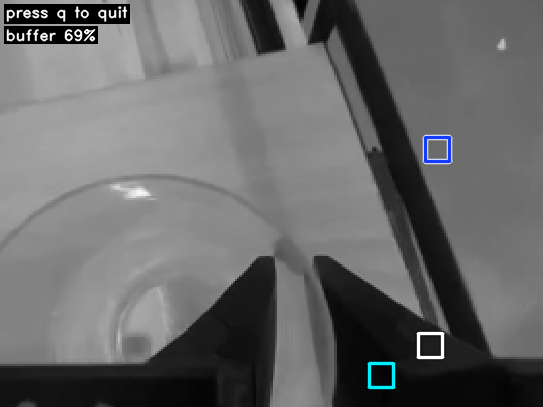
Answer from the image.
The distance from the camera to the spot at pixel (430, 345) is 6.3 cm.
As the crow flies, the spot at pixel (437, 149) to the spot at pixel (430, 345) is 124.9 cm.
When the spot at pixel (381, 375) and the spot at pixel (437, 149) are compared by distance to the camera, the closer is the spot at pixel (381, 375).
